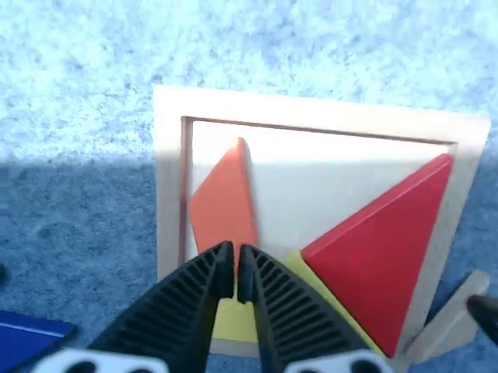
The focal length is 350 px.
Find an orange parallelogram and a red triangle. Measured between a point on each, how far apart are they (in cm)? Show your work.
Orange parallelogram: pixel (224, 203), depth ≈ 14.4 cm
Red triangle: pixel (385, 249), depth ≈ 14.3 cm
Difference across the image ≈ 6.8 cm
Depth difference = 14.4 - 14.3 = 0.1 cm
Distance = sqrt(difference across the image^2 + depth difference^2) = sqrt(6.8^2 + 0.1^2) = 6.8 cm
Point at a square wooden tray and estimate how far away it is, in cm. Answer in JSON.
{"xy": [167, 187], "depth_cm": 14.3}
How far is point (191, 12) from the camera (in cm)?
12.6
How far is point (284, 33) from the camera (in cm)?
12.6
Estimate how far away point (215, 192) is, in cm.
14.3
